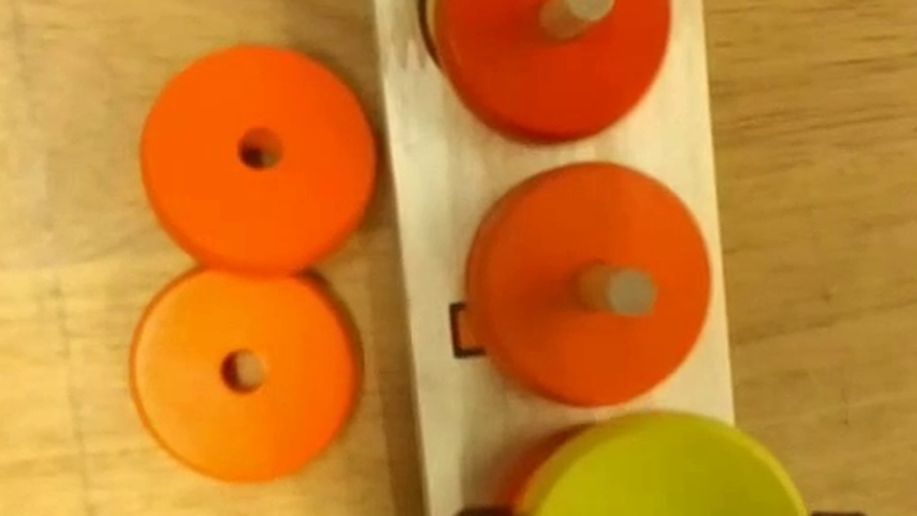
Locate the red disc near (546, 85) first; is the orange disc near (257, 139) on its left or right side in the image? Left.
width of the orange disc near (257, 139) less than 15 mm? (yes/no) No.
